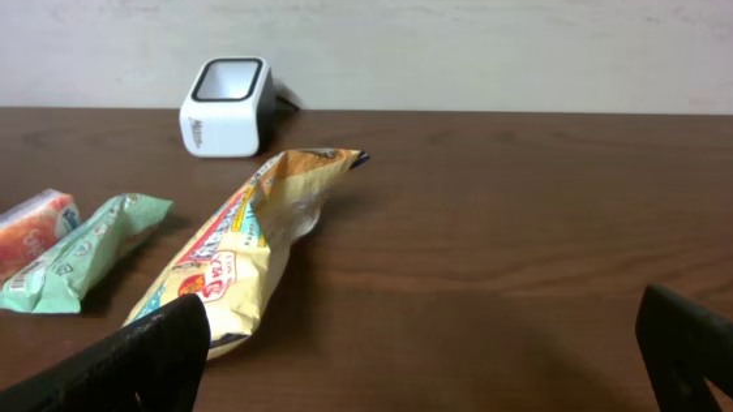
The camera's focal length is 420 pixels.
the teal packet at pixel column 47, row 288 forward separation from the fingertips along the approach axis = 6.1 inches.
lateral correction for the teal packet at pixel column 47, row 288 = Left.
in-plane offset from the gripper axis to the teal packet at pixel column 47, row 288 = Left by 9.9 inches; down by 4.6 inches.
